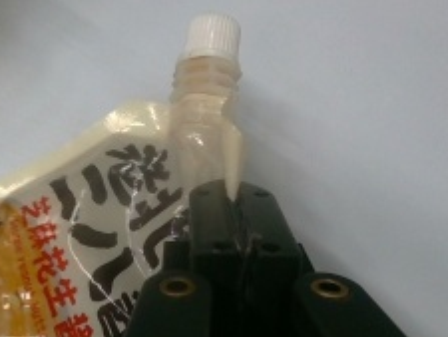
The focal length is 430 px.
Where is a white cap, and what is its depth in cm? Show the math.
Location: (212, 30)
Edge pixels: (187, 35), (237, 39)
Apparent size = √((237 − 187)² + (39 − 35)²) = 50 px
Actual size ≈ 1.4 cm
Depth = focal length × actual size / apparent size = 430 × 1.4 / 50 = 12.0 cm
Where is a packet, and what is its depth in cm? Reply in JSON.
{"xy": [12, 272], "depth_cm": 12.0}
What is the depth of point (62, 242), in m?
0.123
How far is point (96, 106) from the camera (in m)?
0.177
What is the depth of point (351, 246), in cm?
14.1
